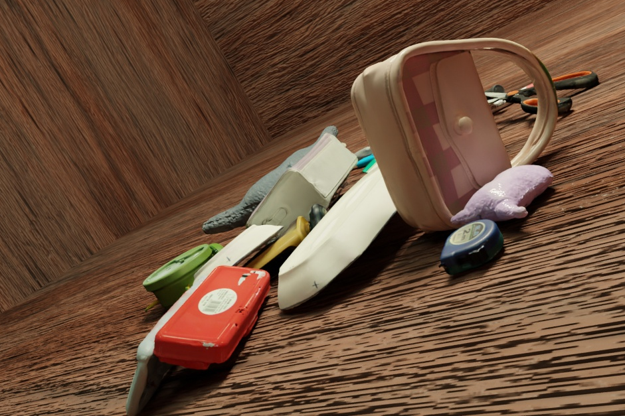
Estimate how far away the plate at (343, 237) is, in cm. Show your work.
Edges: (386, 185), (279, 307)
Actual size ≈ 19.5 cm
Size in pixels = √((386 - 279)² + (307 - 185)²) = 162 px
Focal length ≈ 610 px
Distance = focal length × actual size / size in pixels = 610 × 19.5 / 162 = 73.4 cm
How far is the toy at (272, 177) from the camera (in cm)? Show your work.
Edges: (206, 233), (337, 130)
Actual size ≈ 33.6 cm
Size in pixels = √((337 - 206)² + (233 - 130)²) = 167 px
Distance = focal length × actual size / size in pixels = 610 × 33.6 / 167 = 122.7 cm
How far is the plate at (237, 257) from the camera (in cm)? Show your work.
Edges: (193, 287), (271, 224)
Actual size ≈ 14.3 cm
Size in pixels = √((271 - 193)² + (287 - 224)²) = 100 px
Distance = focal length × actual size / size in pixels = 610 × 14.3 / 100 = 87.2 cm
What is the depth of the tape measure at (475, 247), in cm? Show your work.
Edges: (440, 262), (500, 231)
Actual size ≈ 6.0 cm
Size in pixels = √((500 - 440)² + (262 - 231)²) = 68 px
Distance = focal length × actual size / size in pixels = 610 × 6.0 / 68 = 53.8 cm
